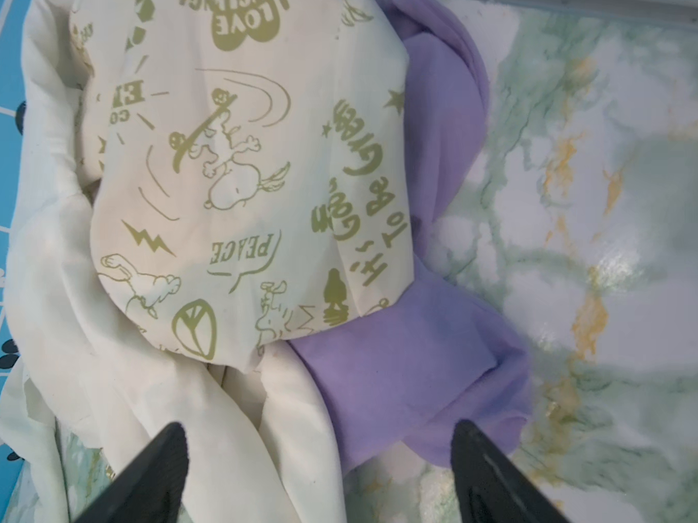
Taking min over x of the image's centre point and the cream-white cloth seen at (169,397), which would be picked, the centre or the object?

the object

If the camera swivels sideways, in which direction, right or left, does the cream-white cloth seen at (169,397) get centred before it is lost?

left

